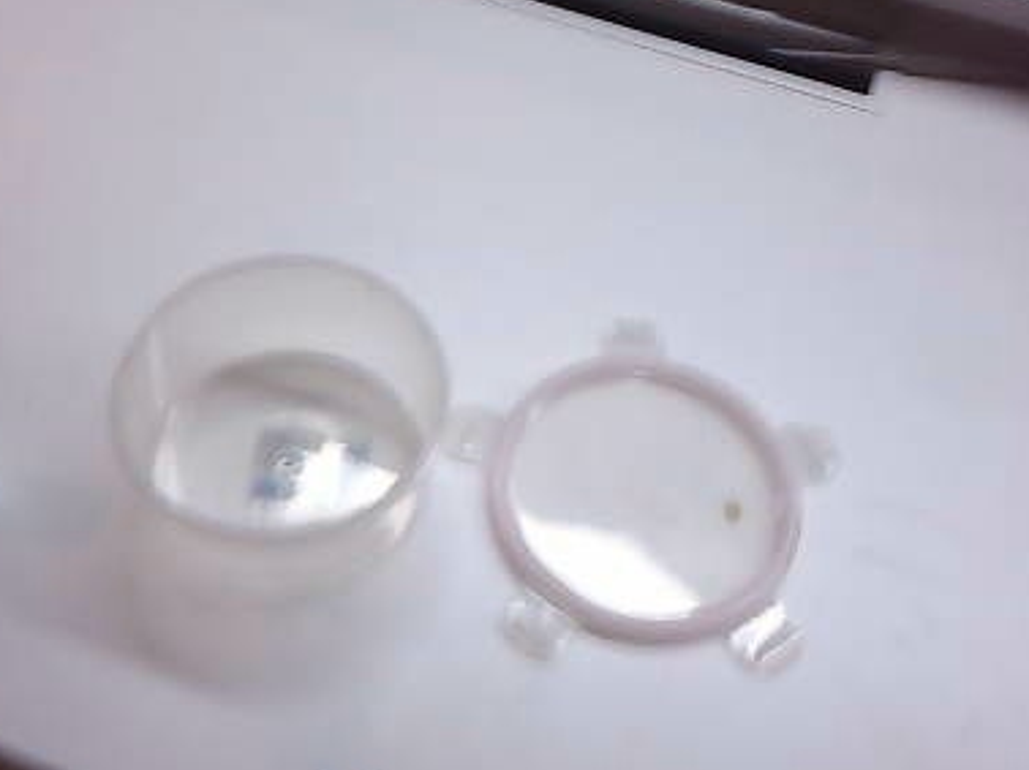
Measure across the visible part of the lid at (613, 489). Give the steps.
Real size ≈ 15.3 cm
Endpoints: (487, 485), (800, 497)
Size in the image = √((800 − 487)² + (497 − 485)²) = 313 px
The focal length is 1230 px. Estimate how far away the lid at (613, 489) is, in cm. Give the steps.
Distance from the camera = focal length × real size ÷ size in the image = 1230 × 15.3 ÷ 313 = 60.1 cm
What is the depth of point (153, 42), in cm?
78.4
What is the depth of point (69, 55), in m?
0.775
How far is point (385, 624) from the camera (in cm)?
56.7
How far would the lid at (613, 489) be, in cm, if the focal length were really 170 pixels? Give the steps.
Distance from the camera = focal length × real size ÷ size in the image = 170 × 15.3 ÷ 313 = 8.3 cm
